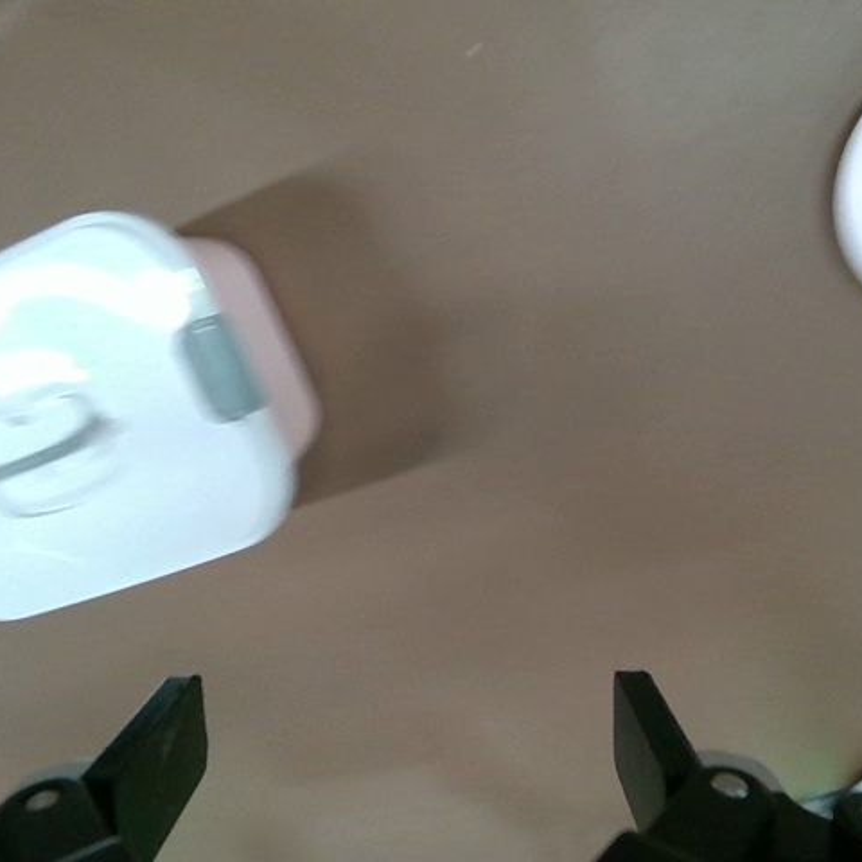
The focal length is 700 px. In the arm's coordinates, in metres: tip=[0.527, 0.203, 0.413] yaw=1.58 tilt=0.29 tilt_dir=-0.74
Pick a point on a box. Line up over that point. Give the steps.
Box: at (74, 413)
Where the gripper would land: (542, 340)
Offset right in the image ≈ -0.308 m
Offset up in the image ≈ -0.030 m
Image right, in the arm's axes = (cos(yaw), sin(yaw)) = (cos(1.58), sin(1.58)) = (-0.009, 1.000)
Image up, in the arm's axes = (-sin(yaw), cos(yaw)) = (-1.000, -0.009)
Move = offset right * image right + offset up * image up = -0.308 * (-0.009, 1.000) + (-0.030) * (-1.000, -0.009) = (0.033, -0.308) m
Target = tip + move = (0.527, 0.203) + (0.033, -0.308) = (0.560, -0.105) m
Distance to move = sqrt(0.033^2 + (-0.308)^2) = 0.310 m
Already lined up (within 0.02 m)? 0.310 >= 0.02, so no
